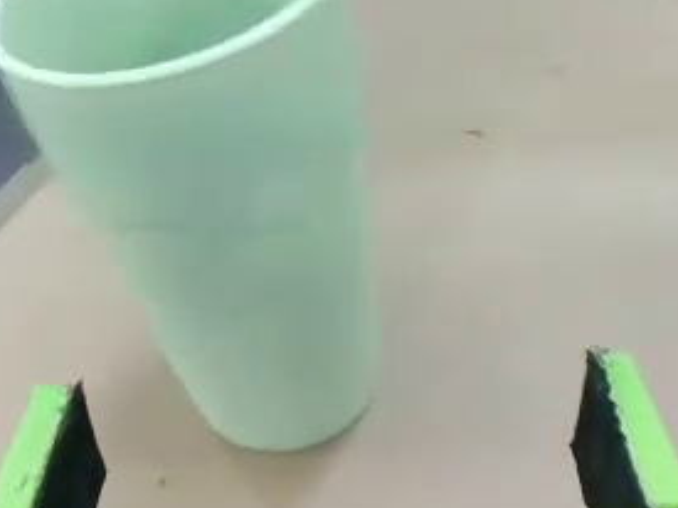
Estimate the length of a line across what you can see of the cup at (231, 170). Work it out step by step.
Physical span: about 7.4 cm
Endpoints: (61, 184), (366, 159)
Span in the image = sqrt((366 - 61)^2 + (184 - 159)^2) = 306 px
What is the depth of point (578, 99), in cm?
38.0
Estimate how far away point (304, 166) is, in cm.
20.1
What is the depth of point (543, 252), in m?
0.319
